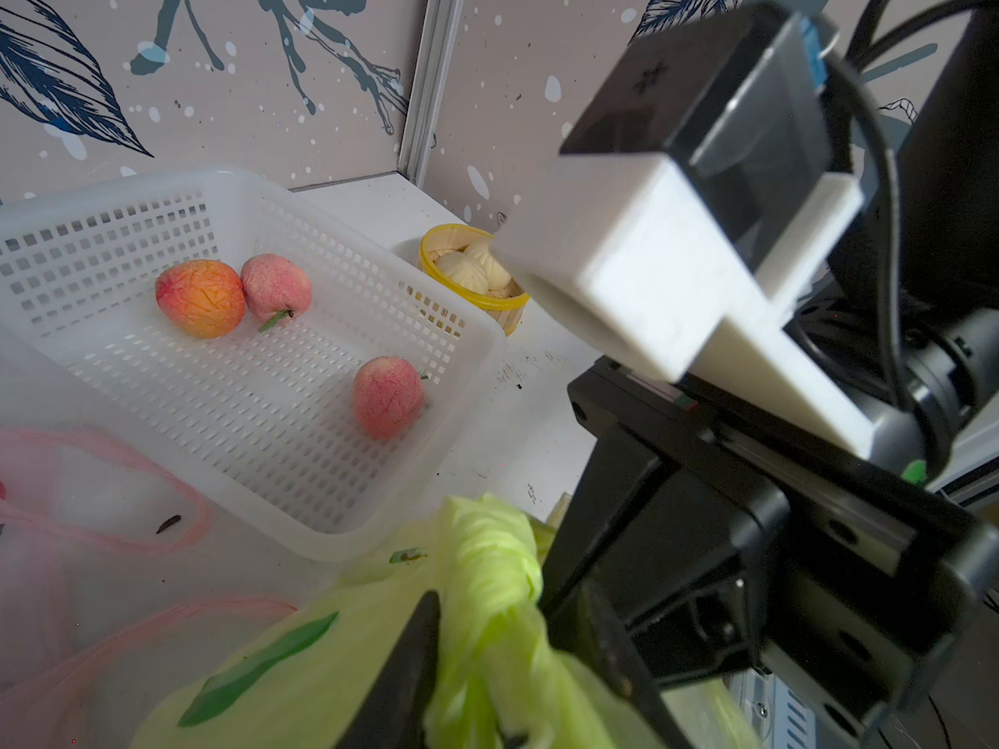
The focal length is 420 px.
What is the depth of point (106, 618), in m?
0.256
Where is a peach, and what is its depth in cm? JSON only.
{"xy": [197, 289], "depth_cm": 36.6}
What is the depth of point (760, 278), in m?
0.073
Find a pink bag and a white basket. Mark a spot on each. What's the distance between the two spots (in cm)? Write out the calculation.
Pink bag: pixel (22, 635), depth: about 23.8 cm
White basket: pixel (39, 274), depth: about 31.9 cm
Difference in the image plane: about 22.4 cm
Depth difference = 31.9 - 23.8 = 8.1 cm
Distance = sqrt(difference in the image plane^2 + depth difference^2) = sqrt(22.4^2 + 8.1^2) = 23.8 cm
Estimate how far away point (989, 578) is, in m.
0.079
